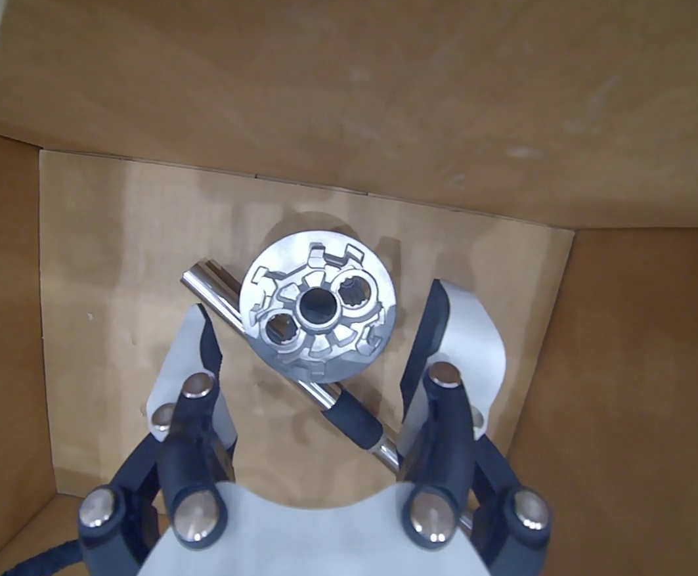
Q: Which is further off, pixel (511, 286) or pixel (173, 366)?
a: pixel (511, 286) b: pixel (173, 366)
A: a
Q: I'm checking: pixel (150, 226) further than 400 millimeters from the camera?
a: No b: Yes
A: a
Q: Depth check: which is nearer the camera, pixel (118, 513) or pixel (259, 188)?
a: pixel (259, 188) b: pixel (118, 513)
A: b
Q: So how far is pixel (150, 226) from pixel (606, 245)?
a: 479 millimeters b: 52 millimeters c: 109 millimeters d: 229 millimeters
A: d
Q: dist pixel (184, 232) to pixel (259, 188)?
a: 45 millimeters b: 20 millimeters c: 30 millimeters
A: a
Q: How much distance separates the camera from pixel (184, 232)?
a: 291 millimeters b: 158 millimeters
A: b
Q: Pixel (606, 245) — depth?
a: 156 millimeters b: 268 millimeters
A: a
